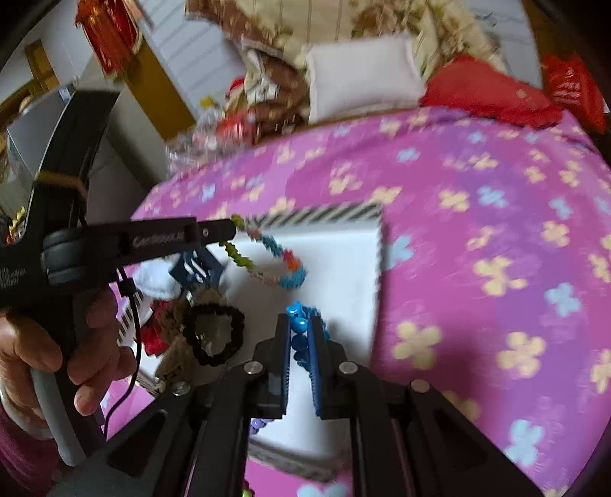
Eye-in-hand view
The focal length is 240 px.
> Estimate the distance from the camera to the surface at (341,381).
7.4cm.
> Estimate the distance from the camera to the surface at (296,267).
22.7cm.
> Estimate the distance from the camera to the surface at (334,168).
34.7cm.
